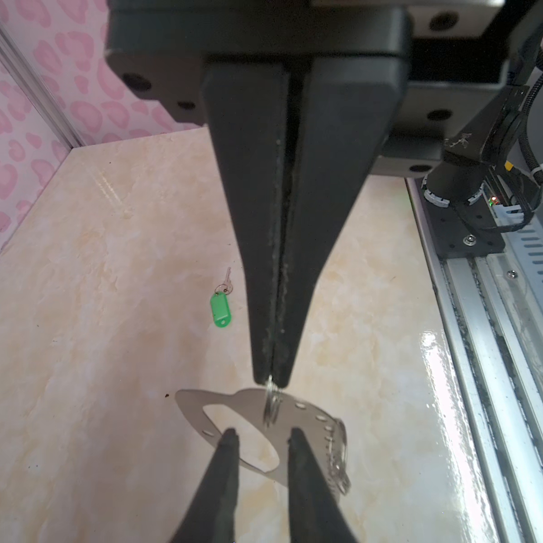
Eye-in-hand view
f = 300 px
the green-tag key @ (222, 317) lateral offset from jaws - 4.3 centimetres left
the green-tag key @ (222, 317) forward separation from the jaw tips along the gripper's pointing direction - 25.5 centimetres
